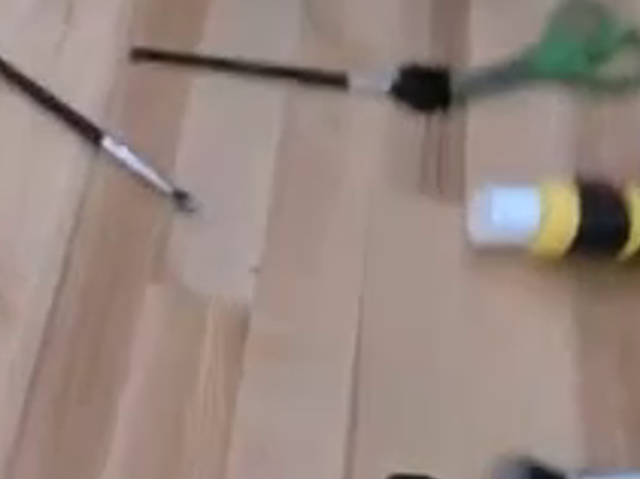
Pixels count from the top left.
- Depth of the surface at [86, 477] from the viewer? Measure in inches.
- Estimated at 13.5in.
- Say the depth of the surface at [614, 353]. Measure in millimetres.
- That's 443mm.
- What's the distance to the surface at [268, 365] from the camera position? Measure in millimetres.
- Roughly 393mm.
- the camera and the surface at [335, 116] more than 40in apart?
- no
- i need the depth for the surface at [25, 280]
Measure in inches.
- Maybe 15.1in.
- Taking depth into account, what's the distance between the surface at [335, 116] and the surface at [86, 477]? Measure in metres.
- The distance is about 0.218m.
